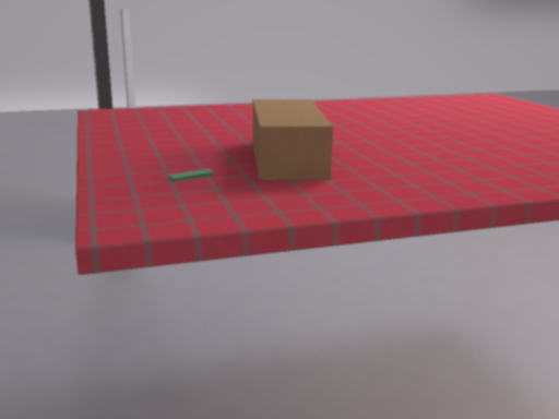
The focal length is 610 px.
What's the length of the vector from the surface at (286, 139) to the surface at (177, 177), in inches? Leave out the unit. 6.2
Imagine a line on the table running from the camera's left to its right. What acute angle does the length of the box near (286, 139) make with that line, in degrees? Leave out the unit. 85
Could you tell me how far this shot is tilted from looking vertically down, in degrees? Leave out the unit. 71
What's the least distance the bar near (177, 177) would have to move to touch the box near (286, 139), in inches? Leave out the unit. 2.5
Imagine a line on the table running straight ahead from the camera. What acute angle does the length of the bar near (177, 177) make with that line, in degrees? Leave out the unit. 56
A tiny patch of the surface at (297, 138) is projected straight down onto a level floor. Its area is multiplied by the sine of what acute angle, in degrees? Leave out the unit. 0
